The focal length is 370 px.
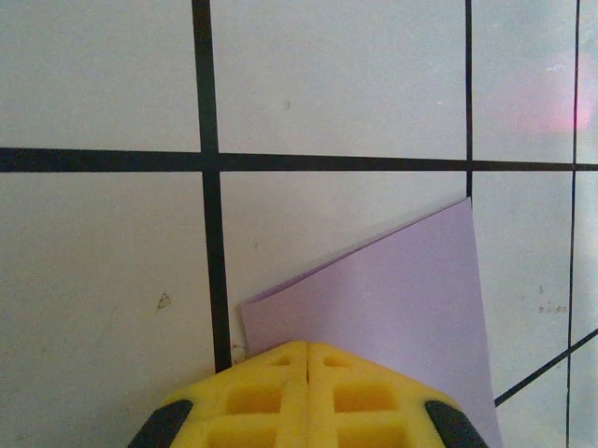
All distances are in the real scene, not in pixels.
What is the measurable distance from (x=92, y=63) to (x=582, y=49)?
23.2 centimetres

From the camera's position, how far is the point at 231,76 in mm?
81

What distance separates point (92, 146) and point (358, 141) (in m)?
0.066

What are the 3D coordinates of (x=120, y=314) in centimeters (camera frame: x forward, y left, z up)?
(7.0, 3.4, -1.7)

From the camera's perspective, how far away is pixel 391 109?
11.0cm

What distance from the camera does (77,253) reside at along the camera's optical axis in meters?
0.066

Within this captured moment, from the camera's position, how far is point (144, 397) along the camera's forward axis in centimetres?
7.4

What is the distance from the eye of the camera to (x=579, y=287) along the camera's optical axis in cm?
20.5

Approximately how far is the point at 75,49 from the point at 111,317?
0.049 m

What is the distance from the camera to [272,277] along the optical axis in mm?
90

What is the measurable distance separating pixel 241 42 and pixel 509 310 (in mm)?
152

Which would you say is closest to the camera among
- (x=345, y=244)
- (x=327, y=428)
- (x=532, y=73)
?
(x=327, y=428)

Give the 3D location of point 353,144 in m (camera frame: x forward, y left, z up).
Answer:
(0.102, -0.016, 0.023)

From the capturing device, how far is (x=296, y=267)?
94 millimetres

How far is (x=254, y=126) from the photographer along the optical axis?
0.278 ft

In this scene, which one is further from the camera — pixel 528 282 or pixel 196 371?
pixel 528 282

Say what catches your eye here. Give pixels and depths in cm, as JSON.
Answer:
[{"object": "sheet", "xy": [392, 299], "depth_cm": 11.5}]

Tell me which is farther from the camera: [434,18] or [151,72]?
[434,18]
